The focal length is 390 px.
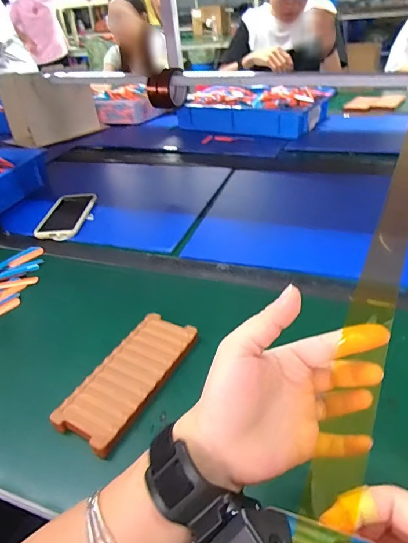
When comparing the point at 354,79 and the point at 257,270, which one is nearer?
the point at 257,270

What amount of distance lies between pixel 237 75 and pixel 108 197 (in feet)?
2.28

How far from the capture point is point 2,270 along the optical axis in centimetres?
66.2

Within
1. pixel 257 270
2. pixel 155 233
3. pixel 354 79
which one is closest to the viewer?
pixel 257 270

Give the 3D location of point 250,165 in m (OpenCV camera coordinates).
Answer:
(0.120, -0.276, 1.017)

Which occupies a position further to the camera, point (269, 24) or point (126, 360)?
point (269, 24)

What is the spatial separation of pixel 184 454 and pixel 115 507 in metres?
0.06

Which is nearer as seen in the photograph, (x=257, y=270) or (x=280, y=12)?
(x=257, y=270)

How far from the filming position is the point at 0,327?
1.821 ft

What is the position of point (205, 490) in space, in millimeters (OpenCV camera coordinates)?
(1, 130, 233)

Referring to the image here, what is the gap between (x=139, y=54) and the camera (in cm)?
192.7

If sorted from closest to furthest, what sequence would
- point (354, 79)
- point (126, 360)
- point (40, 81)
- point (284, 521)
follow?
point (284, 521) < point (126, 360) < point (40, 81) < point (354, 79)

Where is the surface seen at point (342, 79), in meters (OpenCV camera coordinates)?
(0.541, -0.748, 1.526)

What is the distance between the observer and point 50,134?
126.3cm

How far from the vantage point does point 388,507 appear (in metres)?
0.21

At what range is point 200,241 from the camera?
0.70 metres

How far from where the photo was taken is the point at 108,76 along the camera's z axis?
1963 millimetres

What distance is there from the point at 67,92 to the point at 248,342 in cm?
127.1

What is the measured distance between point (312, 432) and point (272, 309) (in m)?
0.10

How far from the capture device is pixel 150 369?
1.459 ft

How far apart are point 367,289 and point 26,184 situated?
74.6cm

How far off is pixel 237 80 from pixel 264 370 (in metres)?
1.43

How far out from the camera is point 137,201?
1.72 meters
